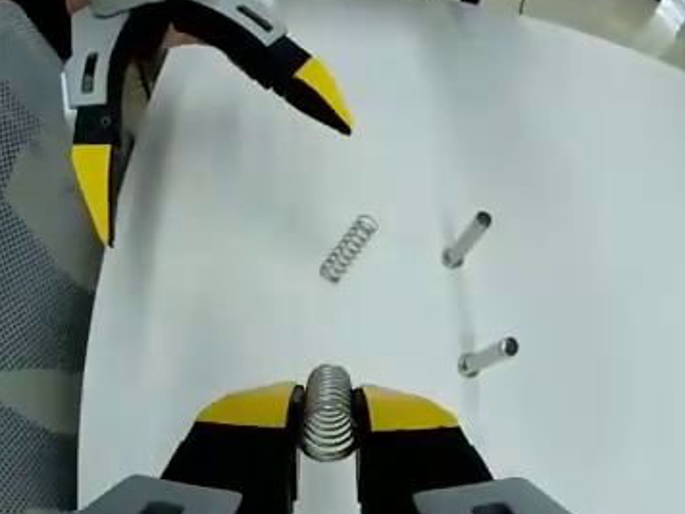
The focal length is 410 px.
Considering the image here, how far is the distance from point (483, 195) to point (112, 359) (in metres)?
0.31

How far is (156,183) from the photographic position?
29.1cm

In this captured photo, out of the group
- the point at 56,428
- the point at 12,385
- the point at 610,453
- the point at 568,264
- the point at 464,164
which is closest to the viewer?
the point at 12,385

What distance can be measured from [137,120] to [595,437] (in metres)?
0.47

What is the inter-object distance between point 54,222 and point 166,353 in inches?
4.90

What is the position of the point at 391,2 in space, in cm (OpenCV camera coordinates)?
(6.7, -32.1, 44.6)

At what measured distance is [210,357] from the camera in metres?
0.24

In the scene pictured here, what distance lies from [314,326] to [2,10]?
30.5 cm

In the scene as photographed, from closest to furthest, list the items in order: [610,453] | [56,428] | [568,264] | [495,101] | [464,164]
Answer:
1. [56,428]
2. [610,453]
3. [568,264]
4. [464,164]
5. [495,101]

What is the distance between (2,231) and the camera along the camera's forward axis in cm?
19.5

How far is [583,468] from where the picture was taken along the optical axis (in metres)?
0.24

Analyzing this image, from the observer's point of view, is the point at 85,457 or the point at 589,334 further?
the point at 589,334

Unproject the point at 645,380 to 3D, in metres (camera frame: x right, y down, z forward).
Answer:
(0.261, 0.114, 0.270)

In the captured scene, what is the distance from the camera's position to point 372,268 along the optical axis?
11.24 inches

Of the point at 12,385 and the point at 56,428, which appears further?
the point at 56,428

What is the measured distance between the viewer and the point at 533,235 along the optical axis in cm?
31.6

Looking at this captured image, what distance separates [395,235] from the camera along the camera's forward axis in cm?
29.9

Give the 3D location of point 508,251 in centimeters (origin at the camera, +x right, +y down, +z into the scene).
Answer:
(13.3, -0.2, 30.7)

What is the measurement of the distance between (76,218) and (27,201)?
4.6 centimetres

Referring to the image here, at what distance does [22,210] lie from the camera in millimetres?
210

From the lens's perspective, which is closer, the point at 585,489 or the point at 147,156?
the point at 585,489

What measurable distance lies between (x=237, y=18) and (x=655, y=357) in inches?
16.60

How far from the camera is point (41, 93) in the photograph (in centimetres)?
21.3
